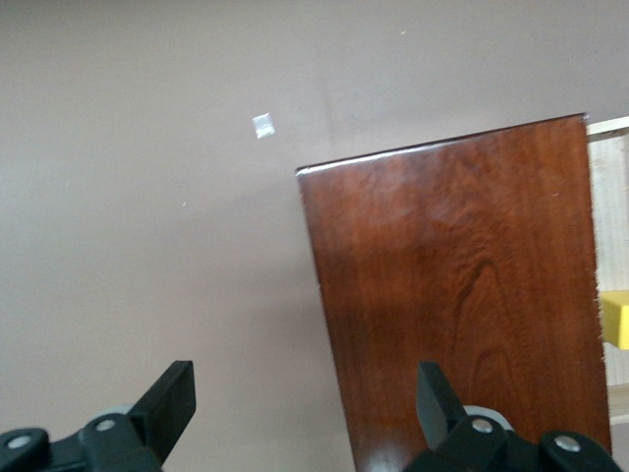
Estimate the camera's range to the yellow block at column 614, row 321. About 39.9 cm.
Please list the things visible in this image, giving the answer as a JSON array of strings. ["wooden panel", "block", "pale wooden structure", "small piece of tape or sticker", "gripper fingers", "plain surface"]
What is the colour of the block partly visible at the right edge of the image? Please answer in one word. Yellow
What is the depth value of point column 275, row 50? About 52.9 cm.
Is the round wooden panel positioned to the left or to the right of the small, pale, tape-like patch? The wooden panel is to the right of the patch, but it is four-sided with straight edges rather than round.
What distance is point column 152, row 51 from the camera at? About 53.9 cm.
